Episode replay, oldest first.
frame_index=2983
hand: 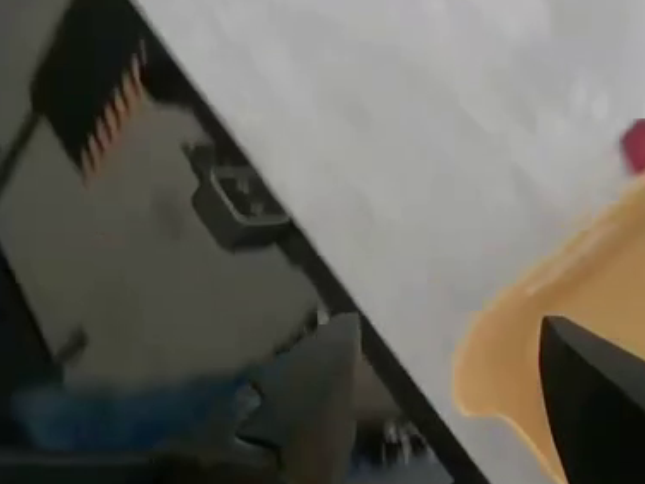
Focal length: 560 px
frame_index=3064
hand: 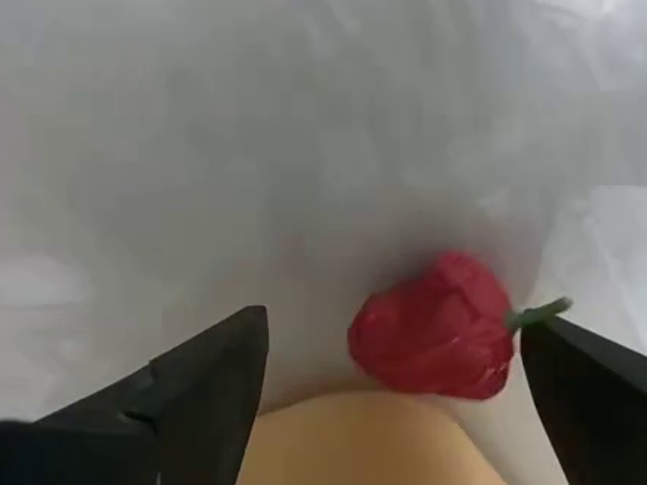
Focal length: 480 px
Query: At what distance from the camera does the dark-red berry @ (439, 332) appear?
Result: 10.0 cm
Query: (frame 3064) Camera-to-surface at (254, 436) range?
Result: 12.6 cm
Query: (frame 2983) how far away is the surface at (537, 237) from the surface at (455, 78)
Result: 10.0 cm
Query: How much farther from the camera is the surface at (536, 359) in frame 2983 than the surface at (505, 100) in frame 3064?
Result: 18.6 cm
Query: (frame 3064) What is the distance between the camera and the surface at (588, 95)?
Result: 8.3 cm
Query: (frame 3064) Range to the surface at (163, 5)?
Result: 8.6 cm
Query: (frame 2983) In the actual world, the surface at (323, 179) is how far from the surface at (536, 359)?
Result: 17.0 cm
